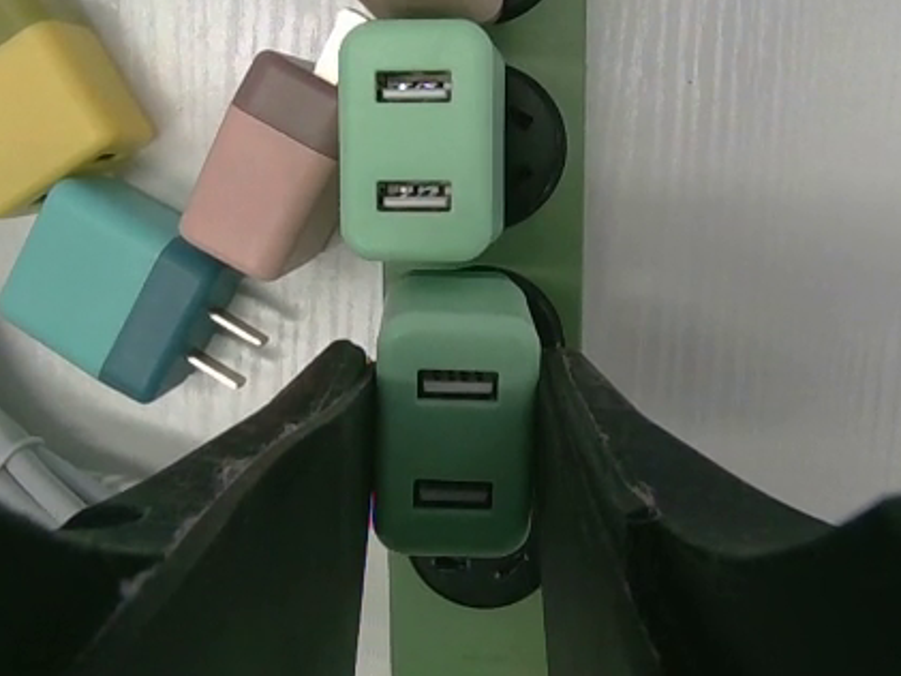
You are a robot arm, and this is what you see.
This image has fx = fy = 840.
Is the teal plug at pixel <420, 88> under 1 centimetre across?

nope

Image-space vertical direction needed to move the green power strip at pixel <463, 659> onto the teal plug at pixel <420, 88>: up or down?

up

